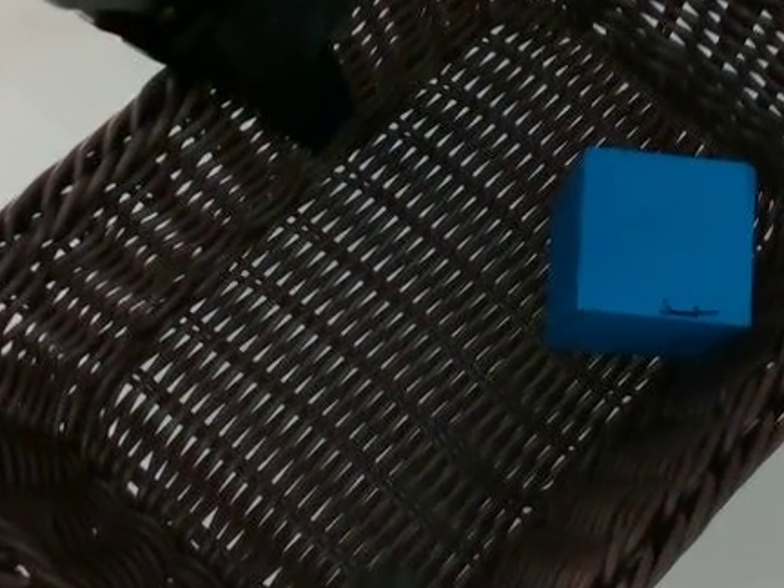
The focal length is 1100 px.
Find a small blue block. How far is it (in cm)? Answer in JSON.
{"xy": [650, 265], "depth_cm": 37.4}
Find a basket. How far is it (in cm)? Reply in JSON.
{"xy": [235, 372], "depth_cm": 44.0}
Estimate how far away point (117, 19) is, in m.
0.276
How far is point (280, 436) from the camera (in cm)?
42.9
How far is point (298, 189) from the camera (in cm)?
45.7
